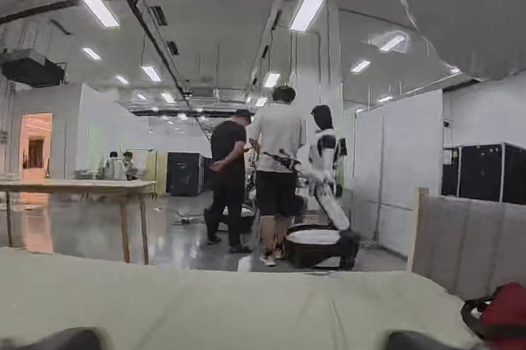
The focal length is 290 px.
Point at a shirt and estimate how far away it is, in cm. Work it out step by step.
Location: (279, 129)
Edge pixels: (250, 137), (305, 137)
Size in pixels = 305 − 250 = 55 px
Actual size ≈ 51.9 cm
Depth = focal length × actual size ÷ size in pixels = 290 × 51.9 ÷ 55 = 273.7 cm
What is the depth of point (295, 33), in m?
5.666
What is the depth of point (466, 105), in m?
6.036
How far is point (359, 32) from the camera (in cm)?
620.3
